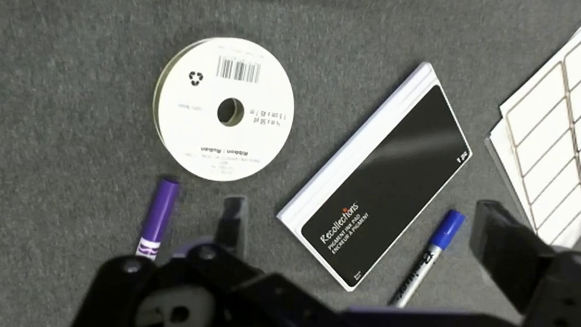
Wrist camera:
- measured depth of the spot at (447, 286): 52.2 centimetres
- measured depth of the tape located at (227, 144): 30.6 centimetres
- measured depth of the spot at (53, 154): 27.1 centimetres
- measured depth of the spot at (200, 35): 29.6 centimetres
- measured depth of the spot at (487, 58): 44.7 centimetres
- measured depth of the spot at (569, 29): 50.2 centimetres
